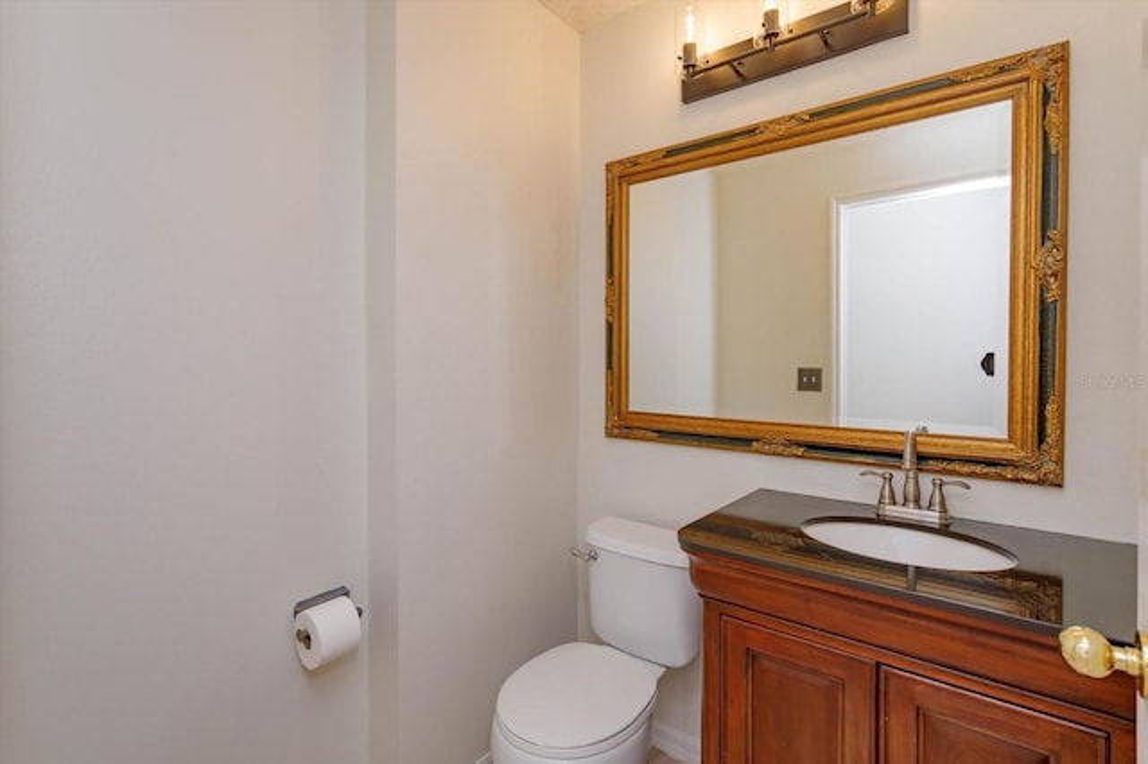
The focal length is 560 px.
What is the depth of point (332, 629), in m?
1.374
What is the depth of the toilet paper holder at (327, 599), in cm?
142.1
